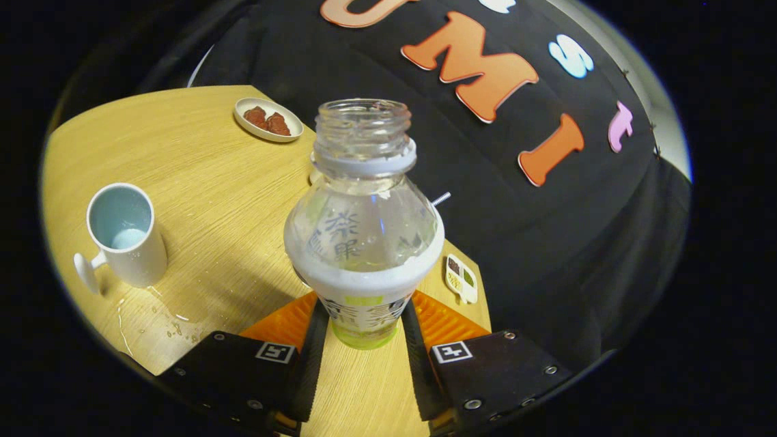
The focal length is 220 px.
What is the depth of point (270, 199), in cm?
37.5
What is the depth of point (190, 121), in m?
0.363
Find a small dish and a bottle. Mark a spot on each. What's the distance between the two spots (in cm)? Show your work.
Small dish: at (246, 103), depth ≈ 51.0 cm
Bottle: at (364, 234), depth ≈ 7.3 cm
Gap in the image plane ≈ 46.9 cm
Depth gap = 51.0 - 7.3 = 43.7 cm
Total distance = √(gap in the image plane² + depth gap²) = √(46.9² + 43.7²) = 64.1 cm
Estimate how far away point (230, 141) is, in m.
0.412
